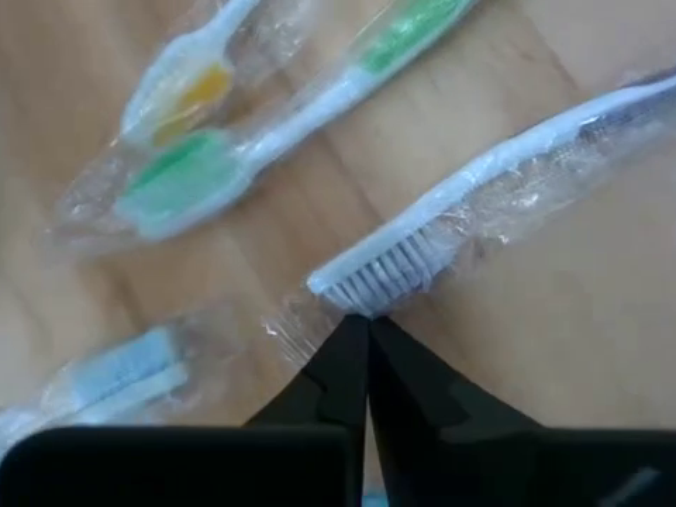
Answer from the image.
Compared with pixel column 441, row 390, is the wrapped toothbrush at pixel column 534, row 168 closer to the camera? no
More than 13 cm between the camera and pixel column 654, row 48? no
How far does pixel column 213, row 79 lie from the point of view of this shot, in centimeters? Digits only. 10.9
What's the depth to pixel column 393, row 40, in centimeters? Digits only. 10.4
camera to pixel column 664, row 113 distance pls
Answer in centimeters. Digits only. 9.7
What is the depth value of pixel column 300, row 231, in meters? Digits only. 0.112
